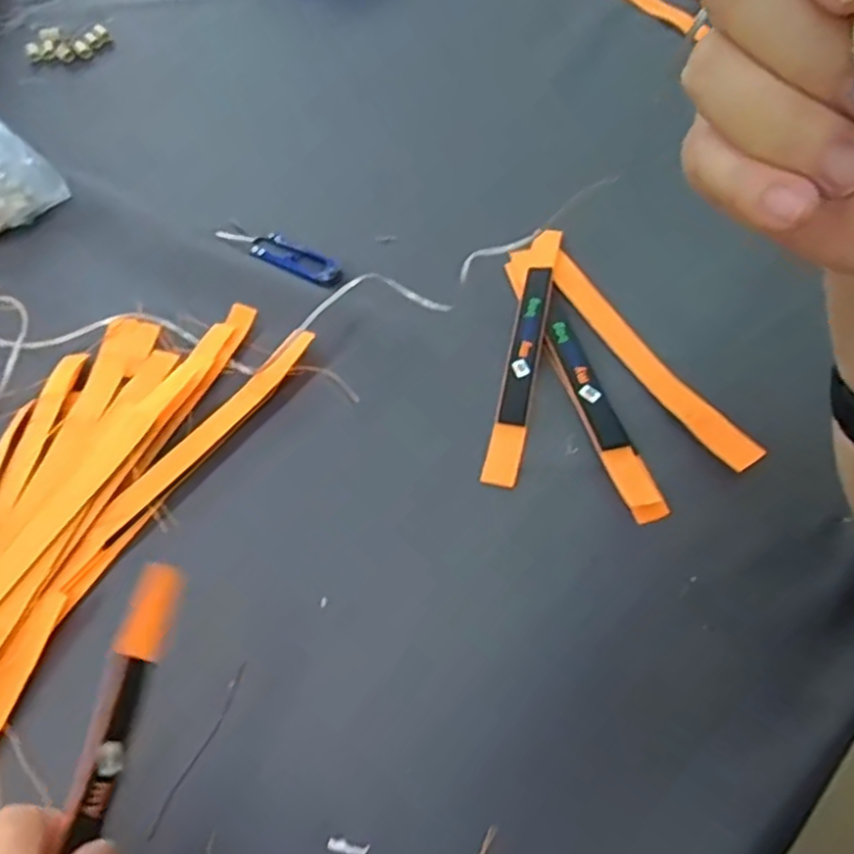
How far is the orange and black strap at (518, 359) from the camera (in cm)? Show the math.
Opposite edges: (541, 232), (496, 486)
Actual size ~ 17.9 cm
Size in the image = sqrt((541 - 496)**2 + (486 - 232)**2) = 258 px
Focal length ~ 670 px
Distance from the camera = focal length * actual size / size in the image = 670 * 17.9 / 258 = 46.5 cm
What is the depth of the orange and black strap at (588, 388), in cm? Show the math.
Opposite edges: (512, 255), (651, 521)
Actual size ~ 20.2 cm
Size in the image = sqrt((651 - 512)**2 + (521 - 255)**2) = 300 px
Distance from the camera = focal length * actual size / size in the image = 670 * 20.2 / 300 = 45.1 cm
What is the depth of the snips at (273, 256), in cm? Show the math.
Opposite edges: (218, 230), (337, 284)
Actual size ~ 10.2 cm
Size in the image = sqrt((337 - 218)**2 + (284 - 230)**2) = 131 px
Distance from the camera = focal length * actual size / size in the image = 670 * 10.2 / 131 = 52.2 cm
